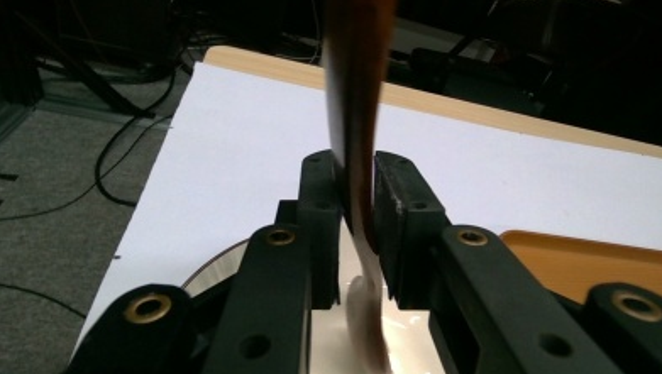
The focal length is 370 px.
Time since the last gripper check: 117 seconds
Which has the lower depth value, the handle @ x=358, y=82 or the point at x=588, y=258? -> The handle @ x=358, y=82
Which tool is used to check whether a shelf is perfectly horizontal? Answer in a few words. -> A spirit level
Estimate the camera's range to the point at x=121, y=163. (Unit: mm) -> About 1109 mm
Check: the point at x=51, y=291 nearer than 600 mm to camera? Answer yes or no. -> No
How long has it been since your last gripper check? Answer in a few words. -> 117 seconds
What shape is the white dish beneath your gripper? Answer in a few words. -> Round, with a curved rim
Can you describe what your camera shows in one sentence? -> My black gripper is holding a brown utensil upright over a shiny white dish on a white-covered table, with an orange-brown tray to the right and dark cables on the grey floor.
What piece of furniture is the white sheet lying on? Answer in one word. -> Table
